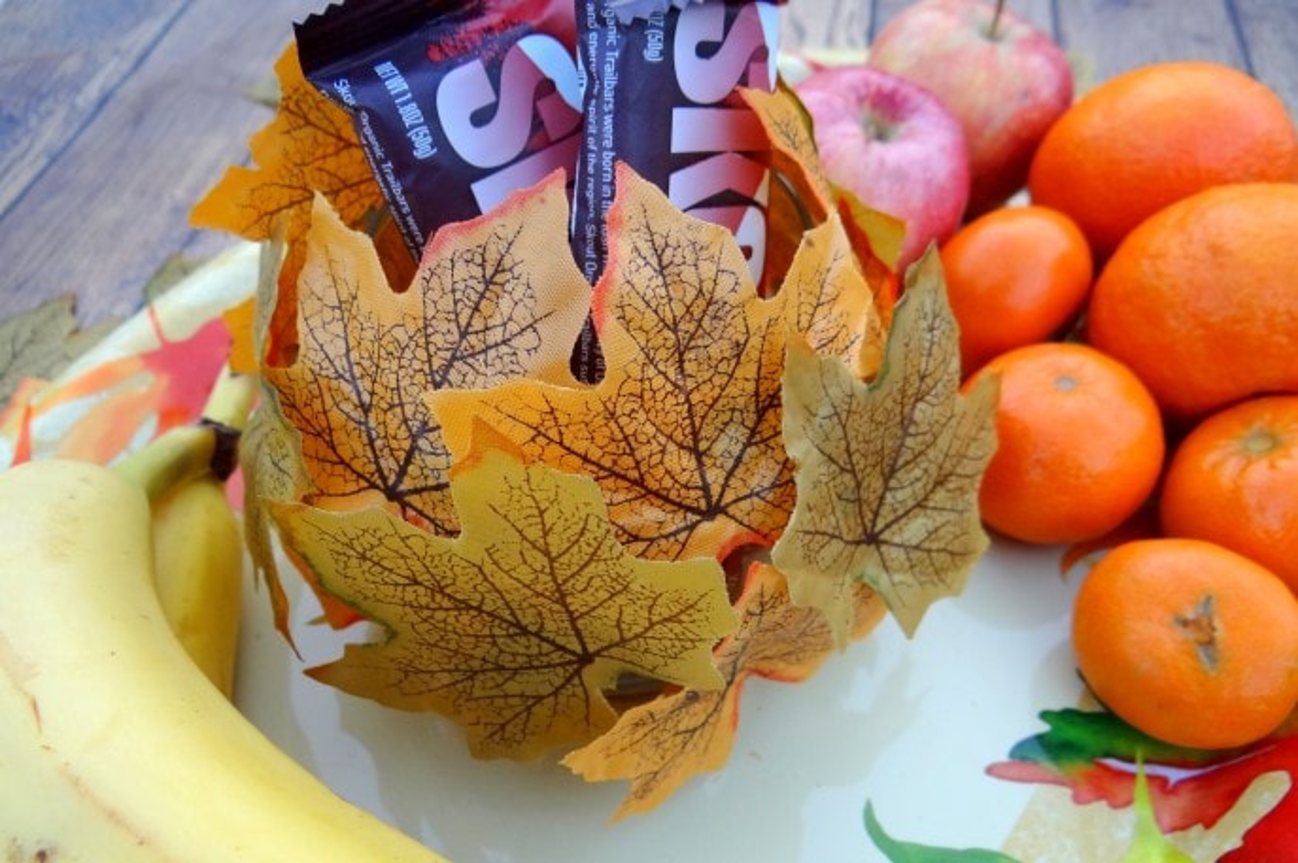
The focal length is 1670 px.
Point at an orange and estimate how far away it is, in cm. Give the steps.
Position in the image: (1068, 444)
Edges: (1055, 542), (1079, 344)
Size in the image = √((1079 - 1055)² + (542 - 344)²) = 199 px
Physical size ≈ 5.2 cm
Depth = focal length · physical size / size in the image = 1670 · 5.2 / 199 = 43.6 cm
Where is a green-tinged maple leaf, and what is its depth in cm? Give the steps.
Position in the image: (511, 607)
Edges: (291, 542), (726, 633)
Size in the image = √((726 - 291)² + (633 - 542)²) = 444 px
Physical size ≈ 8.8 cm
Depth = focal length · physical size / size in the image = 1670 · 8.8 / 444 = 33.1 cm
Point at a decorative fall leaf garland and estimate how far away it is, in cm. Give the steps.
Position in the image: (603, 471)
Edges: (263, 374), (983, 539)
Size in the image = √((983 - 263)² + (539 - 374)²) = 739 px
Physical size ≈ 14.9 cm
Depth = focal length · physical size / size in the image = 1670 · 14.9 / 739 = 33.7 cm
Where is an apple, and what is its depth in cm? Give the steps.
Position in the image: (890, 150)
Edges: (822, 67), (955, 229)
Size in the image = √((955 - 822)² + (229 - 67)²) = 210 px
Physical size ≈ 6.3 cm
Depth = focal length · physical size / size in the image = 1670 · 6.3 / 210 = 50.1 cm
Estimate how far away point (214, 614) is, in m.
0.403
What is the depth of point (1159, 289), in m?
0.438
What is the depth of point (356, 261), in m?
0.340
